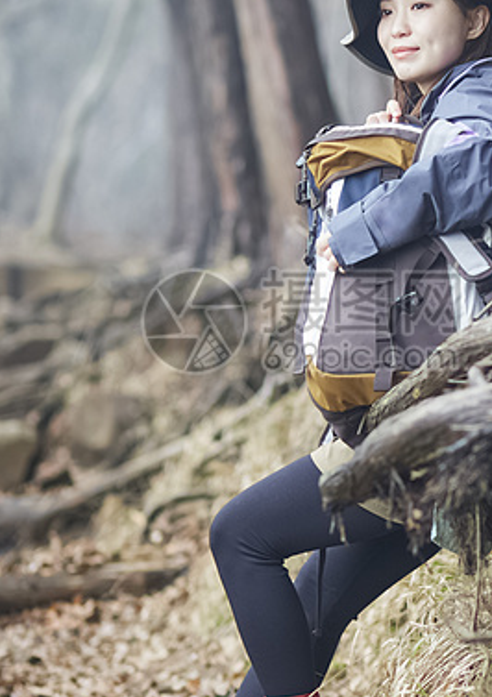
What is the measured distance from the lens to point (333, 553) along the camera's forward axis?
9.89 ft

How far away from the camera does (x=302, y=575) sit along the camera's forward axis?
311 centimetres

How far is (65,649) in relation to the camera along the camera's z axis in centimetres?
550

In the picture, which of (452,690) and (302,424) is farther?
(302,424)

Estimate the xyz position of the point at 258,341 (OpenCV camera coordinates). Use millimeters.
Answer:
(85, -52, 7308)

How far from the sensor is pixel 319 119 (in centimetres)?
762

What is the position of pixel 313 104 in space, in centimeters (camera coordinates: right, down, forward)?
(49, -179, 763)

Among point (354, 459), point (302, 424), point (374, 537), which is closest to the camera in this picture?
point (354, 459)

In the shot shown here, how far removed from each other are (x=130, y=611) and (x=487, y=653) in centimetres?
345

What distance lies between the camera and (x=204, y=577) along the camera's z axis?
19.0 feet

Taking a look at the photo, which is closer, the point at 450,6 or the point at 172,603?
the point at 450,6

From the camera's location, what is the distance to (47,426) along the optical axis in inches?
336

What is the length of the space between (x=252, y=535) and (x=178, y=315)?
5.60 m

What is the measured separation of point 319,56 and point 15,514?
3.92 metres

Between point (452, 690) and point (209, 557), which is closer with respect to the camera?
point (452, 690)

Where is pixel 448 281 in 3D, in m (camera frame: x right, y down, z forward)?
(0.50, -0.17, 2.58)

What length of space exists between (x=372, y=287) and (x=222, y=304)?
17.3ft

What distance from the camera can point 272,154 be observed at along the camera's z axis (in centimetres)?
789

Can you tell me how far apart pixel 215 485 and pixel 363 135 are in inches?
157

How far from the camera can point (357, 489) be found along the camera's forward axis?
7.76ft

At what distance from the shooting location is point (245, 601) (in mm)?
2831

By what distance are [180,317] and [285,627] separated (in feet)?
18.4

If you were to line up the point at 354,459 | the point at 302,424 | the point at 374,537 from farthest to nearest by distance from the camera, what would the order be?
the point at 302,424
the point at 374,537
the point at 354,459
